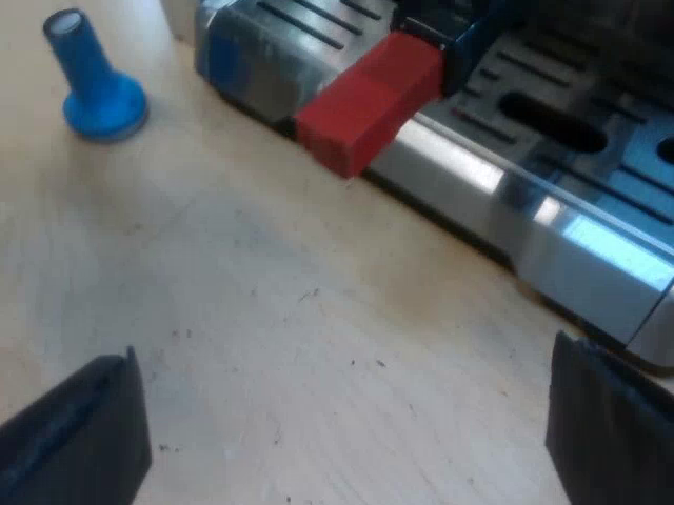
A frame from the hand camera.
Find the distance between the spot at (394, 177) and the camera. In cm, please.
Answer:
33.7 cm
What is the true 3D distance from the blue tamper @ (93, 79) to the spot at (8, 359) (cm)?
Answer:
16.4 cm
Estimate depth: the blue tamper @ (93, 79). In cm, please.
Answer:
37.5 cm
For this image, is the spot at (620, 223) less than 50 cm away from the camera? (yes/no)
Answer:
yes
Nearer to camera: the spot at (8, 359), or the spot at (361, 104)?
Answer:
the spot at (361, 104)
